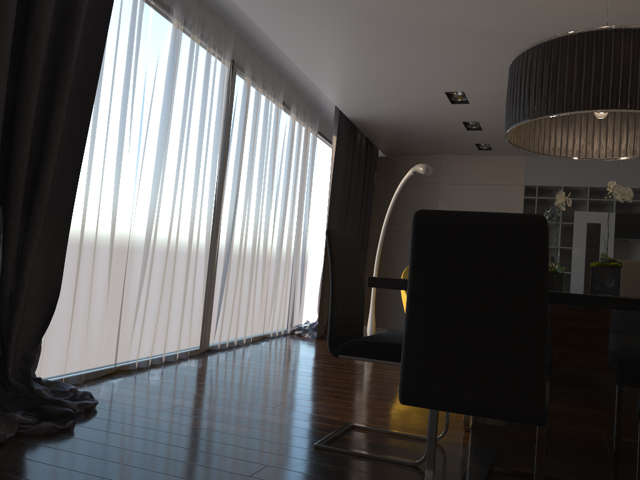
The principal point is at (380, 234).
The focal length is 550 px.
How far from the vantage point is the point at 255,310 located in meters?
5.38

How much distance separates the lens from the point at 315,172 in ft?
23.0

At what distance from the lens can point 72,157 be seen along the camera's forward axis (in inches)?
110

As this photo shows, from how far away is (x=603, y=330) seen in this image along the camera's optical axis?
221 centimetres

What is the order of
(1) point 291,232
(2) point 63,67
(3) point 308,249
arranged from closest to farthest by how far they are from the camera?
1. (2) point 63,67
2. (1) point 291,232
3. (3) point 308,249

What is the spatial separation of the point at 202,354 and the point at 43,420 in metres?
2.09

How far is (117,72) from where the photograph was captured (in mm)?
3320

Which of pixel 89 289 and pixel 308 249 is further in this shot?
pixel 308 249

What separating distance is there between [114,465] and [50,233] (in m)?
1.30

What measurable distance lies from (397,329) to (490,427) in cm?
549

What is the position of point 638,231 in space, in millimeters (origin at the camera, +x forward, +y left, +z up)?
(6846, -3212, 37)

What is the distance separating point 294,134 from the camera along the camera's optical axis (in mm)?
5918

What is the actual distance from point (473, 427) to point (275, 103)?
13.3 feet

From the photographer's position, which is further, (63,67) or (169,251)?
(169,251)

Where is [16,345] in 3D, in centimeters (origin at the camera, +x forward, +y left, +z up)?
(257, 170, -52)

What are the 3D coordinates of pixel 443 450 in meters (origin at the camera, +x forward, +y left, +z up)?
(2.48, -0.28, -0.98)

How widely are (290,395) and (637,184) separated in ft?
17.9

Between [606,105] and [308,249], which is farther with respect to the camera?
[308,249]

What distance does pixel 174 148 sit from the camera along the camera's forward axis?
12.8ft

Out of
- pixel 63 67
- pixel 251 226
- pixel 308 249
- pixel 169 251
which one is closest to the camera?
pixel 63 67

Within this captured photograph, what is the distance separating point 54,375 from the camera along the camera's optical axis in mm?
2965

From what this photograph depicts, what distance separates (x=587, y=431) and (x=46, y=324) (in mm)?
2502

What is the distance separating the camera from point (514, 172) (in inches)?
291
